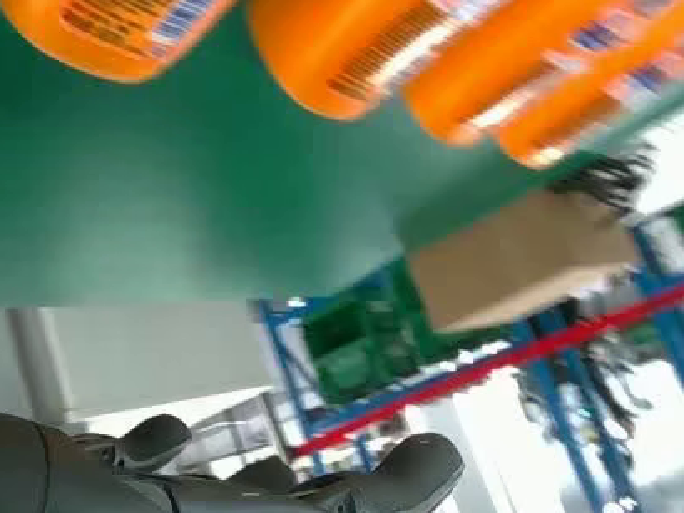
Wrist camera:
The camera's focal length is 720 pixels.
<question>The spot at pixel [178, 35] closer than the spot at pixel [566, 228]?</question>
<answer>yes</answer>
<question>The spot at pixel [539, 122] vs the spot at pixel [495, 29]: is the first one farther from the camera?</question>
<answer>yes</answer>
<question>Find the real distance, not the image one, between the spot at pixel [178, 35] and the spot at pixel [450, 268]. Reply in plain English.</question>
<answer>~0.708 metres</answer>
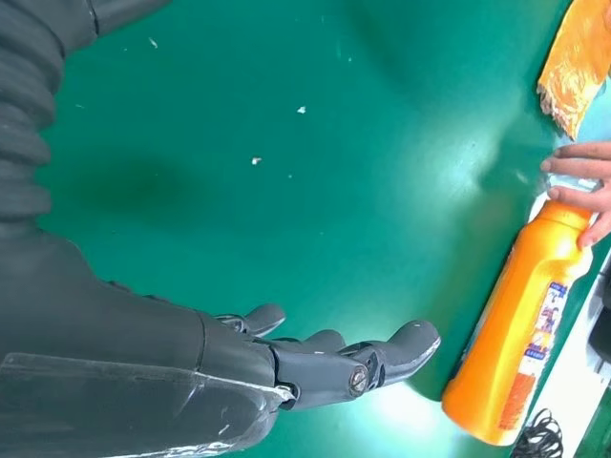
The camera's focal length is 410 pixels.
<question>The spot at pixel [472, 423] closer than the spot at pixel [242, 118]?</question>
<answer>no</answer>
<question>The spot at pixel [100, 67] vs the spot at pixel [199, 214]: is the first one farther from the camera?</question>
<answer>no</answer>
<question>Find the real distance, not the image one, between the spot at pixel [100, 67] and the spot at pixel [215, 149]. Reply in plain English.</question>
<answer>~0.061 metres</answer>
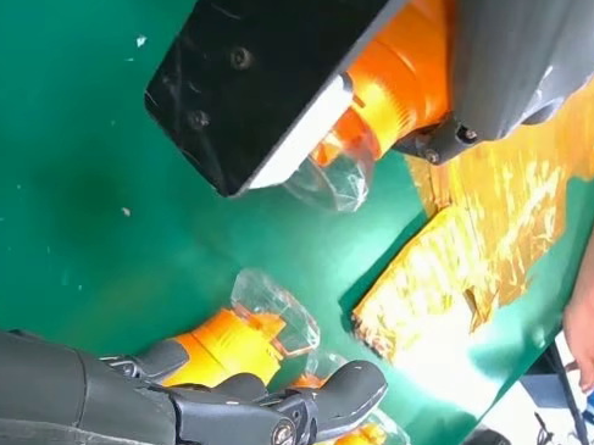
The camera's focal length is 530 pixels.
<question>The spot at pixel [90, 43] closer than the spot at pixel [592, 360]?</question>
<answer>yes</answer>
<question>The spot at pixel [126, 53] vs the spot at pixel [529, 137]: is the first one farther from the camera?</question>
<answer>no</answer>
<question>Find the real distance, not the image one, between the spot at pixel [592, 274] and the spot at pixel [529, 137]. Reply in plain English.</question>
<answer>~0.331 metres</answer>
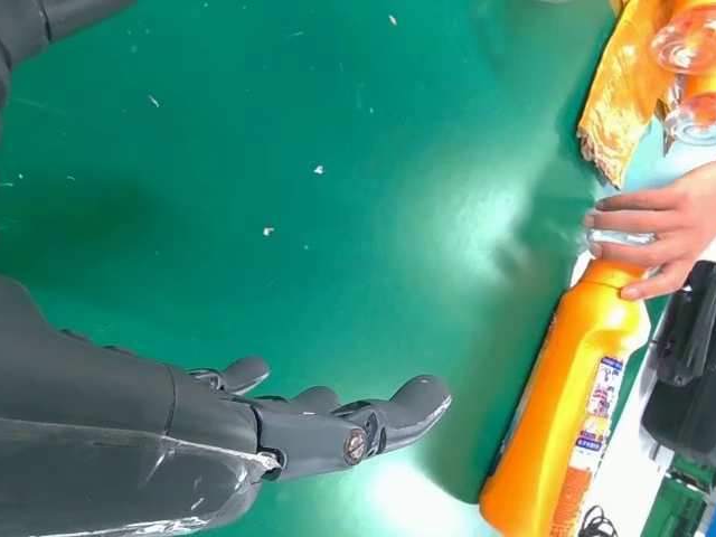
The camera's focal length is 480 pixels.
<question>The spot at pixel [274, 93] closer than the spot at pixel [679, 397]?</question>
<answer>yes</answer>
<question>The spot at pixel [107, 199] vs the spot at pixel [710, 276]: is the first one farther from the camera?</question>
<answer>no</answer>
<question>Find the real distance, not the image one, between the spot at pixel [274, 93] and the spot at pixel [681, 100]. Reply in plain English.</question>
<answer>~0.485 metres</answer>
